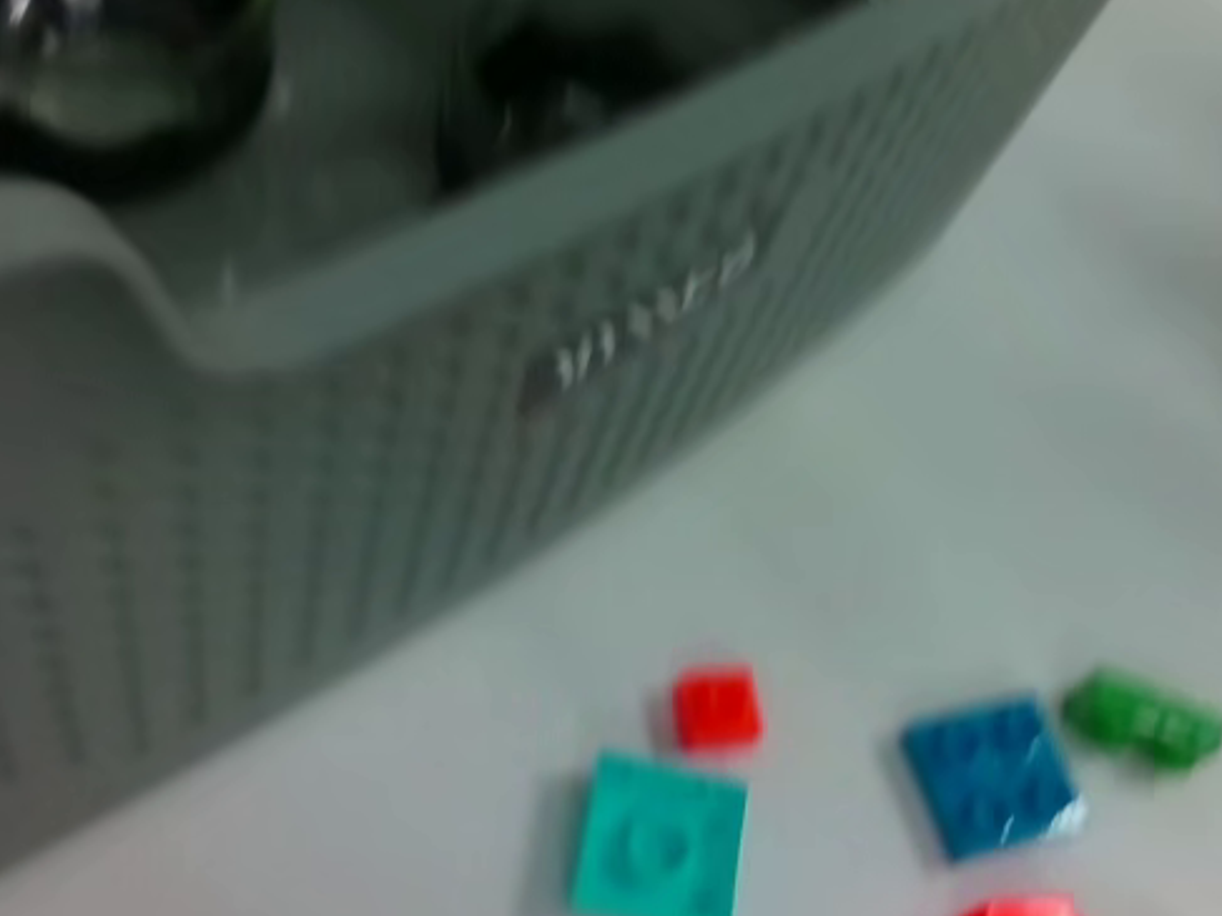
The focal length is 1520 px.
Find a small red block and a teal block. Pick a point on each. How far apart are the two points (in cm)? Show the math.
Small red block: pixel (713, 698), depth ≈ 32.5 cm
Teal block: pixel (663, 826), depth ≈ 31.1 cm
Difference in the image plane ≈ 2.6 cm
Depth difference = 32.5 - 31.1 = 1.4 cm
Straight-line distance = √(difference in the image plane² + depth difference²) = √(2.6² + 1.4²) = 3.0 cm
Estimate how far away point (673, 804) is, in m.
0.313
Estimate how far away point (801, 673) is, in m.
0.347
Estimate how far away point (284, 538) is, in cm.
22.8
